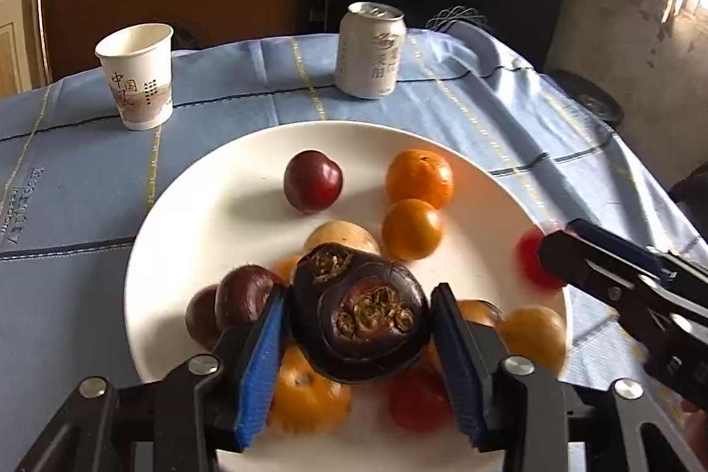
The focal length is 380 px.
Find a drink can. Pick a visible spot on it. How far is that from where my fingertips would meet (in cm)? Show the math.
Where the fingertips would meet: pixel (359, 299), depth ≈ 13.1 cm
Drink can: pixel (371, 49), depth ≈ 34.4 cm
Forward = object depth - fingertip depth = 34.4 - 13.1 = 21.3 cm
Right of the fingertips ≈ 1.1 cm
Down from the fingertips ≈ -17.8 cm
Total distance = sqrt(forward^2 + right^2 + down^2) = sqrt(21.3^2 + 1.1^2 + (-17.8)^2) = 27.8 cm
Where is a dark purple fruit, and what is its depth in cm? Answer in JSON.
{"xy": [359, 318], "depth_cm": 10.5}
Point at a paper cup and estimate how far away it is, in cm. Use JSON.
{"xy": [137, 74], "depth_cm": 26.9}
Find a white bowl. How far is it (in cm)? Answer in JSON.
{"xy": [217, 226], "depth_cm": 23.4}
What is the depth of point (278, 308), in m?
0.106
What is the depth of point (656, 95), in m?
1.053
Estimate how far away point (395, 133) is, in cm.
29.2
